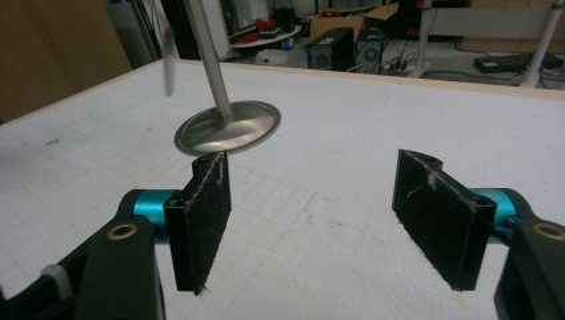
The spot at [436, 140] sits 12.0 inches from the camera.
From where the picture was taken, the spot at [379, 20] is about 88.6 inches away.
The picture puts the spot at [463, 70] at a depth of 76.3 inches.
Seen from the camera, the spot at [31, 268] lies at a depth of 9.5 inches.
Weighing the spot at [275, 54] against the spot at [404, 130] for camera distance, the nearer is the spot at [404, 130].
